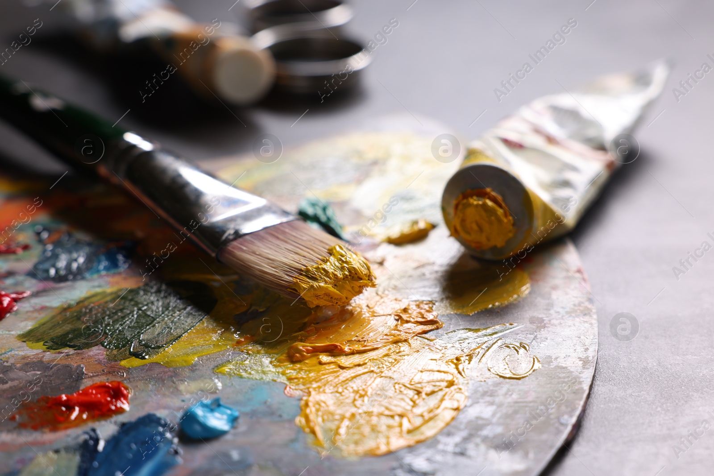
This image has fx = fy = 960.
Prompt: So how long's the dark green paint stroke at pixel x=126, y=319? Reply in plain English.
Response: The real-world length of the dark green paint stroke at pixel x=126, y=319 comes to approximately 4.2 centimeters.

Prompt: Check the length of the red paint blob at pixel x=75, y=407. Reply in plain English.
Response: The estimated length of the red paint blob at pixel x=75, y=407 is 2.2 centimeters.

